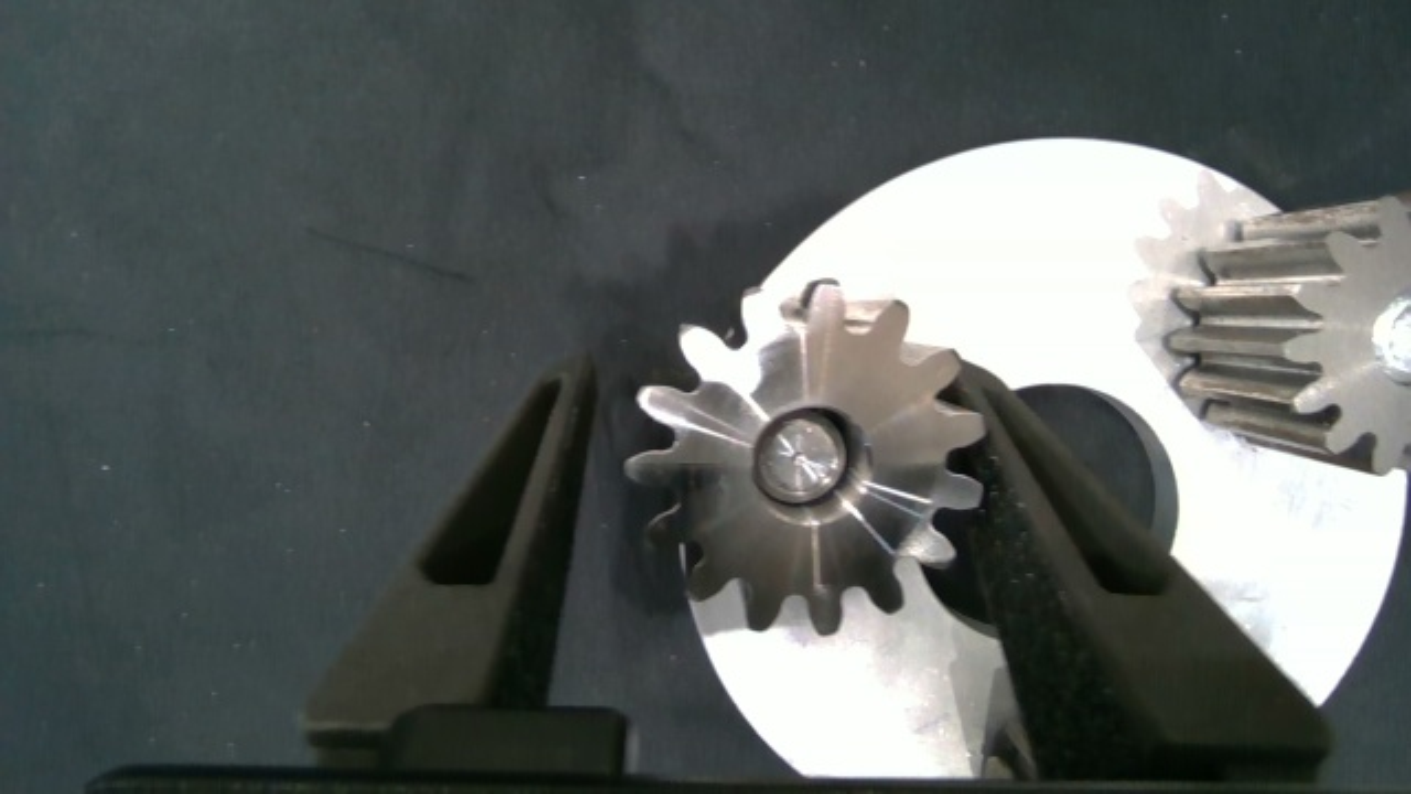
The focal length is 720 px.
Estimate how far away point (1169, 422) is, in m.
0.13
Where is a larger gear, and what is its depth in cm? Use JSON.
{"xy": [805, 462], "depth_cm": 10.3}
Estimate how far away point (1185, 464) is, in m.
0.13
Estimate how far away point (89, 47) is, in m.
0.13
